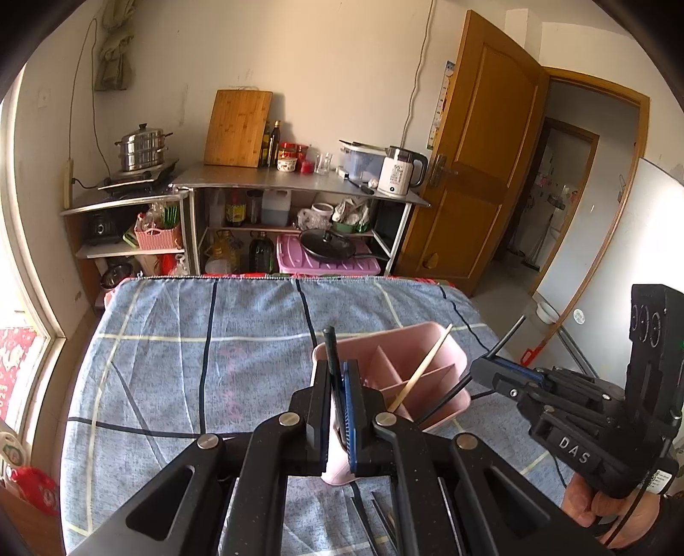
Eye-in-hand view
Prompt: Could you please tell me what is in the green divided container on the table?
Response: The divided container is actually pink, and it has thin sticks in it.

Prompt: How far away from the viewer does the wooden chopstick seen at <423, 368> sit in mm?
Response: 225

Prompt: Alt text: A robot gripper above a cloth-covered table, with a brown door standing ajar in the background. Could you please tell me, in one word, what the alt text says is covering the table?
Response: Cloth

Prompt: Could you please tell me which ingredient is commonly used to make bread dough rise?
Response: Yeast

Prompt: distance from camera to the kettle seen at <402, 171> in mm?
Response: 1077

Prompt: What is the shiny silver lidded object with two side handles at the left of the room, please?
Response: A metal cooking pot

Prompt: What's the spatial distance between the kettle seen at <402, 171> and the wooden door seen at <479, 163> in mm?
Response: 573

